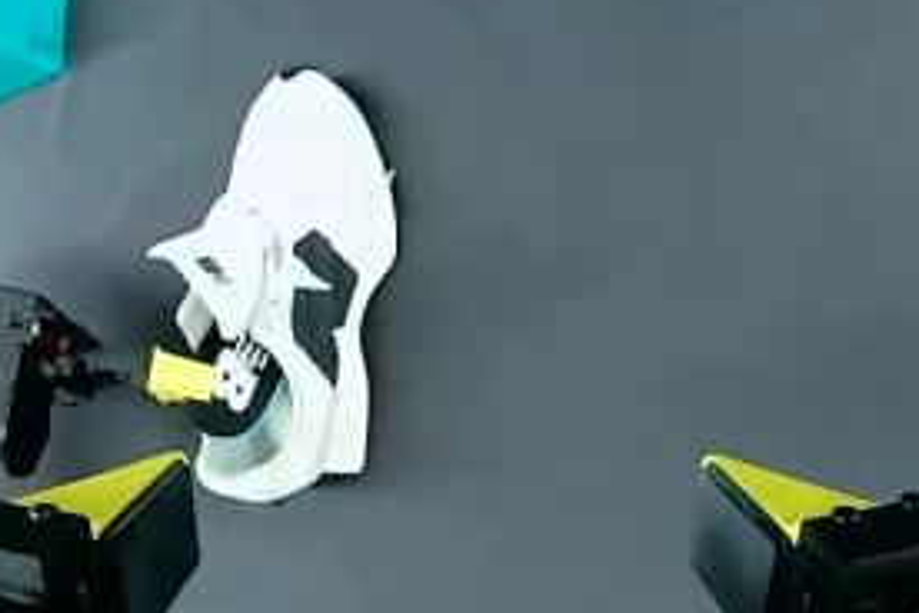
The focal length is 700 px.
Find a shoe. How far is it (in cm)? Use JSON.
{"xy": [288, 258], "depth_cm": 42.0}
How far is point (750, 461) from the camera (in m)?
0.395
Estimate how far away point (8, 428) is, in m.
0.338
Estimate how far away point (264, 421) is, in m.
0.427
